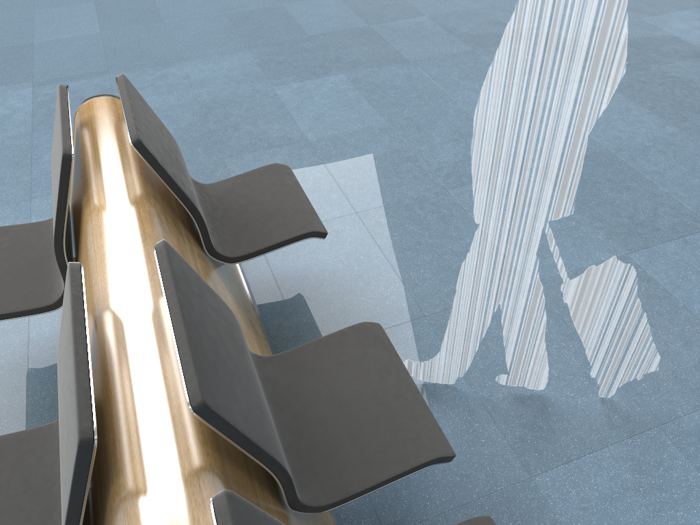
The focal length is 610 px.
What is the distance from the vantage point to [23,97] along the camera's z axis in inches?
154

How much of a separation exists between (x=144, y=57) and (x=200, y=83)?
661mm

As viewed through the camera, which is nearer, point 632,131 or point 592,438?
point 592,438

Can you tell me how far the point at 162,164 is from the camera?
181 cm

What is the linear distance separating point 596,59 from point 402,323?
129 centimetres

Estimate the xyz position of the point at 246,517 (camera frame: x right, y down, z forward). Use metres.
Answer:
(-0.16, 0.39, 0.94)

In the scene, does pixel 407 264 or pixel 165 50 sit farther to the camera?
pixel 165 50

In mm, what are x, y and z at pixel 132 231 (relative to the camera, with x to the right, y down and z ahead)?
(-568, -81, 1581)

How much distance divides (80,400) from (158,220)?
0.74 m

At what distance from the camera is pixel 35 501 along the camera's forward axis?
1456 millimetres

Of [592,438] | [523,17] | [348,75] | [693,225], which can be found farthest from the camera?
[348,75]

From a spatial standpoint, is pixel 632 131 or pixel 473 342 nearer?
pixel 473 342

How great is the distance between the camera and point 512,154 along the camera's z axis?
1519 mm

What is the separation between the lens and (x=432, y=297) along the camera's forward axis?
248cm

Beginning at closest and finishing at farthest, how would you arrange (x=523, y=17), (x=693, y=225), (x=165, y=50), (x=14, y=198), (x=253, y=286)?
1. (x=523, y=17)
2. (x=253, y=286)
3. (x=693, y=225)
4. (x=14, y=198)
5. (x=165, y=50)

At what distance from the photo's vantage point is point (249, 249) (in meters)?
2.14

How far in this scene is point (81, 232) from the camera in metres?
1.80

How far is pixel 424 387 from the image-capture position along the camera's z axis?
215cm

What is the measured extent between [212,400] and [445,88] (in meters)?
3.23

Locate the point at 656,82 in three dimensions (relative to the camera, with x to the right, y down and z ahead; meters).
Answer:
(1.97, -1.16, 3.89)

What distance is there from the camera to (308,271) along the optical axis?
103 inches

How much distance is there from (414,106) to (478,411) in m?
2.20

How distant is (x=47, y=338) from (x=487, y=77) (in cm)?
192
